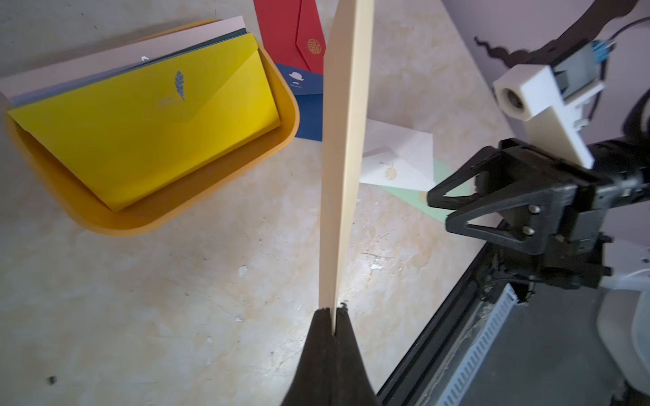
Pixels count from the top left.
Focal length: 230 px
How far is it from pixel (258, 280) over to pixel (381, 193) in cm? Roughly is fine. 24 cm
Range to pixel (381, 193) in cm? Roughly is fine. 40 cm
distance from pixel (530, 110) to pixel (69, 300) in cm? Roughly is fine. 45 cm
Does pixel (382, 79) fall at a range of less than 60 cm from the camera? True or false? true
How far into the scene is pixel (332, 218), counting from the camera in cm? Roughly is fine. 9 cm
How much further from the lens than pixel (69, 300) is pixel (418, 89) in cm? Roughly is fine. 24 cm
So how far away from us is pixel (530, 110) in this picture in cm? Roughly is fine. 17 cm
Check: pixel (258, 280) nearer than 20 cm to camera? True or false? false
